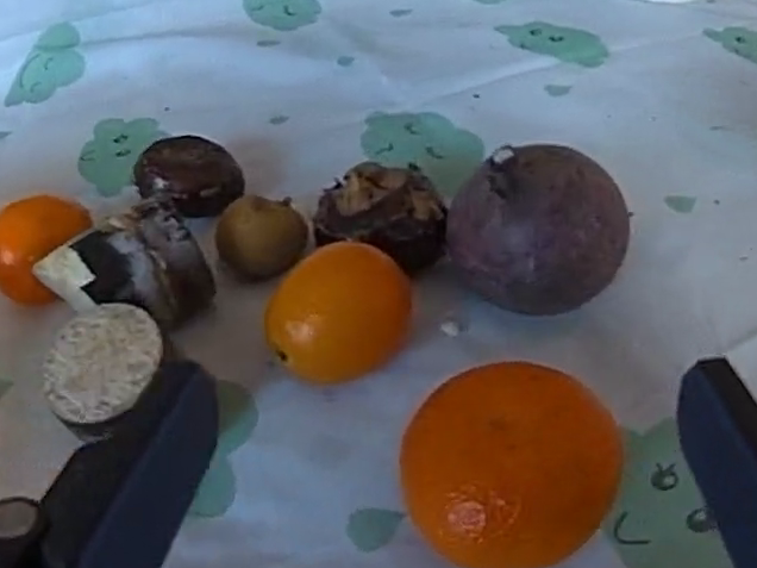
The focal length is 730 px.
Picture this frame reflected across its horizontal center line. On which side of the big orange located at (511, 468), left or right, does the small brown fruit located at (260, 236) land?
left

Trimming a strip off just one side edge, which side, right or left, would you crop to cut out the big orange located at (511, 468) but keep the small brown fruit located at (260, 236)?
right

